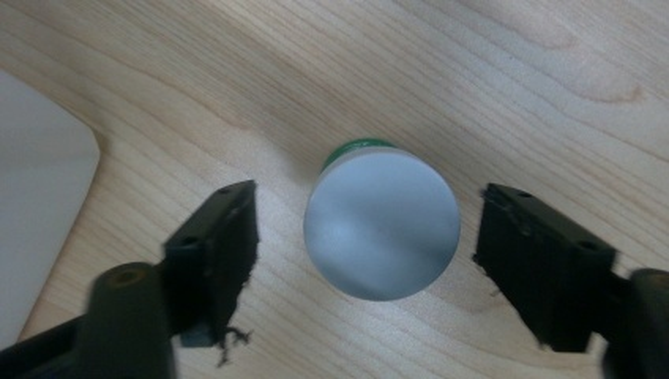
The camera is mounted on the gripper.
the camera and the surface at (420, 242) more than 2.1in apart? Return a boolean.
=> true
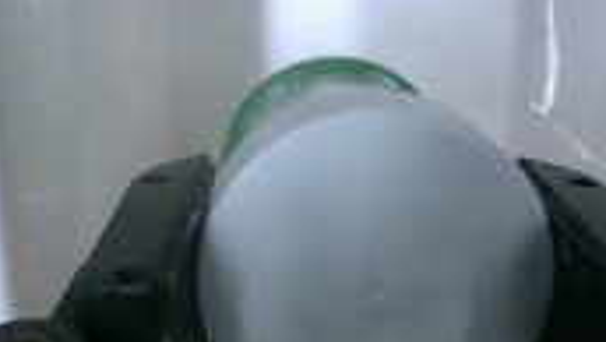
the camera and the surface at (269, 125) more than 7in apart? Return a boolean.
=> false
